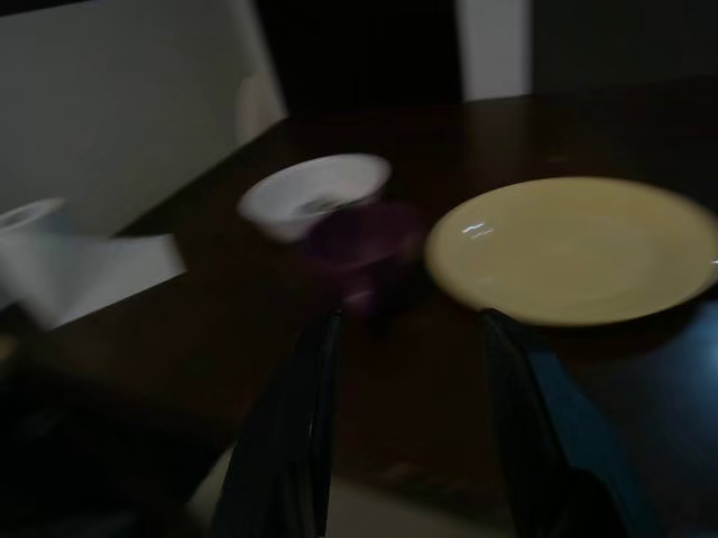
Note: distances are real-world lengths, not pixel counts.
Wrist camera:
<question>What is the distance between the point at (276, 285) and the point at (651, 401), measured point to point?</question>
<answer>around 296 mm</answer>
<question>please estimate depth for the point at (110, 306)</question>
<answer>around 451 mm</answer>
<question>Estimate the distance that separates the point at (313, 424) and the point at (139, 234).</question>
<answer>around 576 mm</answer>
<question>Is the point at (651, 401) farther from the camera than the point at (276, 285)?</question>
<answer>no</answer>
<question>Depth of the point at (139, 234) minus depth of the point at (205, 419)?</question>
<answer>around 265 mm</answer>
<question>How distant is the point at (205, 419) from the point at (110, 306)?</question>
<answer>around 211 mm</answer>
<question>How far is the point at (313, 424) from me, looking through this camera?</question>
<answer>around 71 mm</answer>
